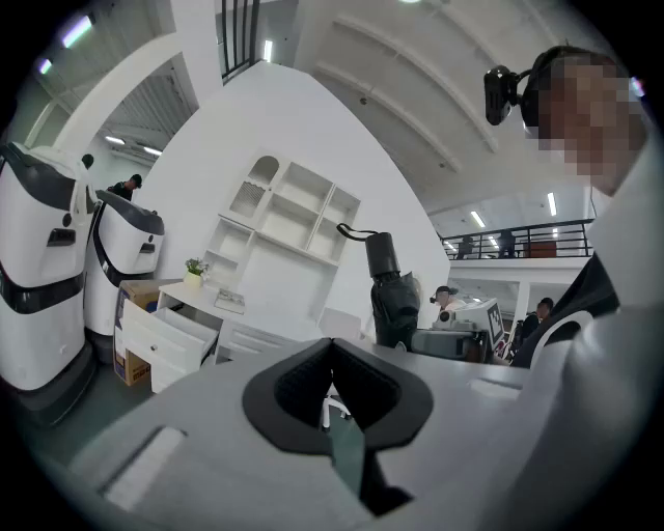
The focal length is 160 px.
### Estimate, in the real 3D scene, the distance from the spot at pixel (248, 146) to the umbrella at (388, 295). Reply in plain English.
Just about 184.5 cm.

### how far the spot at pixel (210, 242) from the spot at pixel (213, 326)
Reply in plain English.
About 63.2 cm.

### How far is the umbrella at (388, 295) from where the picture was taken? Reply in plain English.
Its depth is about 17.1 cm.

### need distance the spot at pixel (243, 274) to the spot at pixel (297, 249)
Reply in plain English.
Best guess: 52.4 cm.

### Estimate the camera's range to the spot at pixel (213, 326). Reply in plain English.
It's roughly 97.2 cm from the lens.

